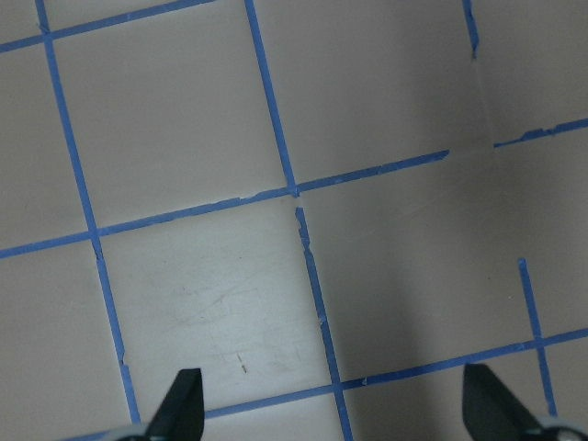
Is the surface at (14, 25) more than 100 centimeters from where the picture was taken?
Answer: No.
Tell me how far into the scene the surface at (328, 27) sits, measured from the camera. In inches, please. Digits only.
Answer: 19.1
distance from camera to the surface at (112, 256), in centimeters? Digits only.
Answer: 50.1
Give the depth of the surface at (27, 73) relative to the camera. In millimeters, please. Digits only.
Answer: 485
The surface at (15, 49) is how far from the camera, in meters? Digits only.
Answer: 0.483
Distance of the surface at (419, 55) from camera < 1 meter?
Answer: Yes.
